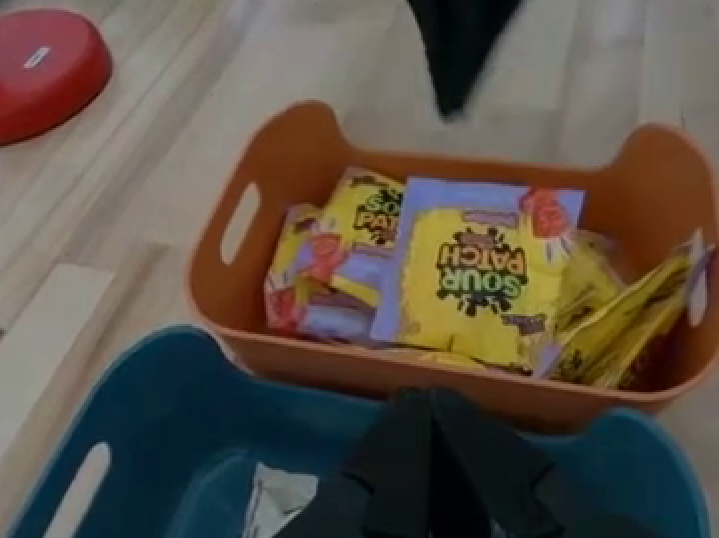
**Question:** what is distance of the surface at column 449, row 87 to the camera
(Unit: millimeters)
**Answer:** 335

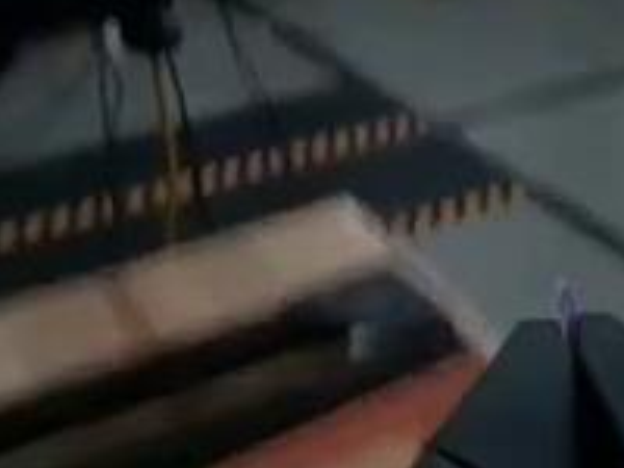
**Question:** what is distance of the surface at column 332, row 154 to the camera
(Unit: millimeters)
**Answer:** 2832

